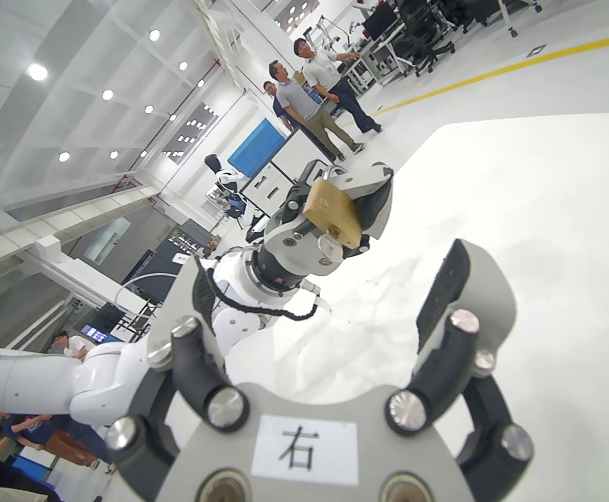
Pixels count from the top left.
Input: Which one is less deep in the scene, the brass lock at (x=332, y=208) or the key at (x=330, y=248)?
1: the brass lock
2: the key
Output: 1
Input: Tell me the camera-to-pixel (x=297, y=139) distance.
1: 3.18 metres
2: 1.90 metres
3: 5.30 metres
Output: 2
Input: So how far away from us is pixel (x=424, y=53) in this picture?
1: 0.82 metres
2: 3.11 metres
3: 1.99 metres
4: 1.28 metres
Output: 2
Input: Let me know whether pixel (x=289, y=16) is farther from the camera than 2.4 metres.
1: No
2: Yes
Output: 2
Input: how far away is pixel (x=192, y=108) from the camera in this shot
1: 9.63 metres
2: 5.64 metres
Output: 2
